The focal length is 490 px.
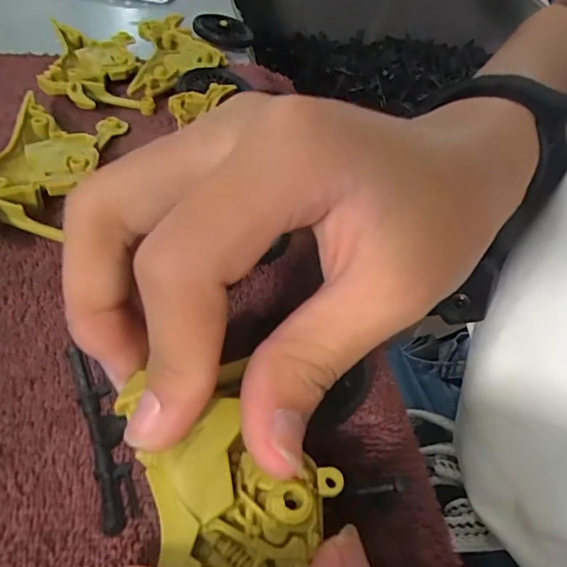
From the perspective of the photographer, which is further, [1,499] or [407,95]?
[407,95]

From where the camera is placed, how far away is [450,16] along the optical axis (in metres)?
0.682

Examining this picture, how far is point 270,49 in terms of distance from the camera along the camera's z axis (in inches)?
24.12

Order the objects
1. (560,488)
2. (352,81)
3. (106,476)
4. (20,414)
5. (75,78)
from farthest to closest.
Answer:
(352,81), (75,78), (560,488), (20,414), (106,476)

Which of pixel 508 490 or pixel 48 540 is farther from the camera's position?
pixel 508 490

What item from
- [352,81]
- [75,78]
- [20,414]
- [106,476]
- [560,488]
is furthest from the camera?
[352,81]

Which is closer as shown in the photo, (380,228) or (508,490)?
(380,228)

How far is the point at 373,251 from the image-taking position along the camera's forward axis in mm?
115

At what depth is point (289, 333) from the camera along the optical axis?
115 mm

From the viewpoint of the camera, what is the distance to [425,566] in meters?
0.120

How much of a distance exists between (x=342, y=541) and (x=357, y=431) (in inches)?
1.69

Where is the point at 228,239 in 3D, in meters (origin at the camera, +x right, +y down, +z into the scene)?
(-0.011, -0.008, 0.094)

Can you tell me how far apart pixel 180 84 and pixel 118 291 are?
178mm

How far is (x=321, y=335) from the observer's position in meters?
0.114

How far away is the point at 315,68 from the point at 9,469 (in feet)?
1.908

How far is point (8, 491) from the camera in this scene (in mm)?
122

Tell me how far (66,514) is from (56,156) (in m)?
0.144

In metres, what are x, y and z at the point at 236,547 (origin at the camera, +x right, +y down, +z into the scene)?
(-0.010, 0.056, 0.103)

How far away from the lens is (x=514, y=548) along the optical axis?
19.8 cm

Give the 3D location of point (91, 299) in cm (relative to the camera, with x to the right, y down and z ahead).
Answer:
(-4.6, 0.4, 11.6)

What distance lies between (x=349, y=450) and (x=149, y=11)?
0.363m

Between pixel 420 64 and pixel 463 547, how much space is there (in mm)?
588

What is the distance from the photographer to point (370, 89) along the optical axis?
61.3 centimetres
